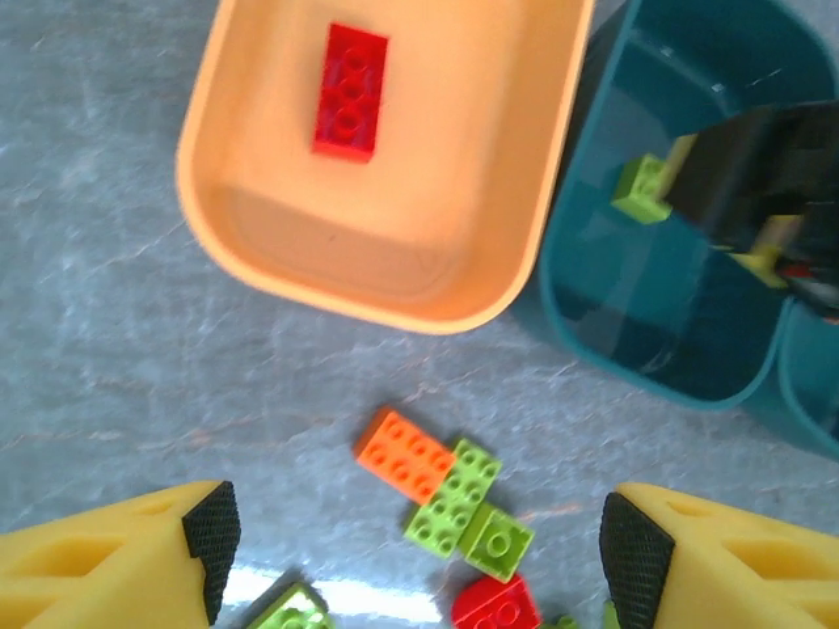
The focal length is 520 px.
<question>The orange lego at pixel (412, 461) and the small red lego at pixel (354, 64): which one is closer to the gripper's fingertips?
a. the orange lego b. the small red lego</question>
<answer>a</answer>
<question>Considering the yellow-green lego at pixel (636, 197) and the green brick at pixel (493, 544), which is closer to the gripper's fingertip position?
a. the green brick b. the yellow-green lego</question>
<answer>a</answer>
